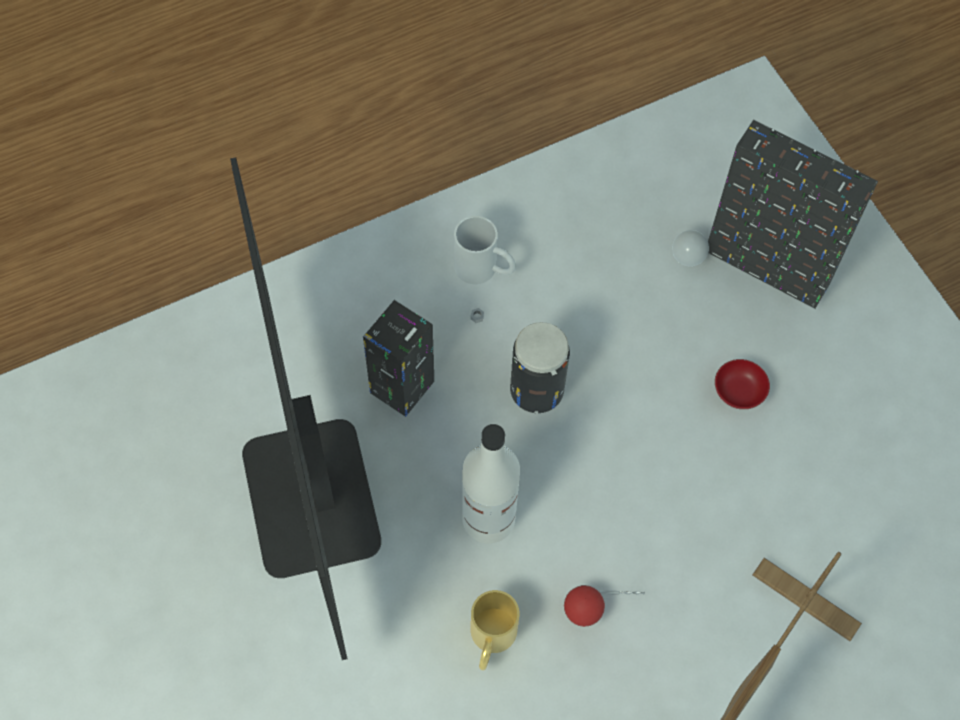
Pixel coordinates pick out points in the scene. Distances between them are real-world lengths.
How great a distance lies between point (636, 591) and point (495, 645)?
0.723ft

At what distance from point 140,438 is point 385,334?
0.418m

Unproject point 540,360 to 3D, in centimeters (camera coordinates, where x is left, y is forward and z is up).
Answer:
(-8.5, 202.8, -0.1)

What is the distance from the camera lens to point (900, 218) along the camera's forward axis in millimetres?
3026

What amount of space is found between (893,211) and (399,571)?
1.520 metres

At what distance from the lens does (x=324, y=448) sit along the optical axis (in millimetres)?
2116

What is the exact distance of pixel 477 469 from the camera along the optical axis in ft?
6.163

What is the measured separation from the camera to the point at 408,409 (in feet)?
7.021

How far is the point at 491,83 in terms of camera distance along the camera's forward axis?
316.6 cm

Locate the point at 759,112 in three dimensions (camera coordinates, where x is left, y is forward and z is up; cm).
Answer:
(-46.5, 240.6, 41.1)

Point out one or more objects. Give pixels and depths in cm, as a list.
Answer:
- jar [539,367]: 202.3 cm

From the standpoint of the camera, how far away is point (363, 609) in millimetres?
2019

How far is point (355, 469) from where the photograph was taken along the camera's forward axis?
2102 millimetres

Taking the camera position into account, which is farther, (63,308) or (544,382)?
(63,308)

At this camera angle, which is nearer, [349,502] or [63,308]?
[349,502]

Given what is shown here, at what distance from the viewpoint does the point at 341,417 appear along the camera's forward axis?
214.9 cm

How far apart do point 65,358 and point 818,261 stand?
1.135 metres
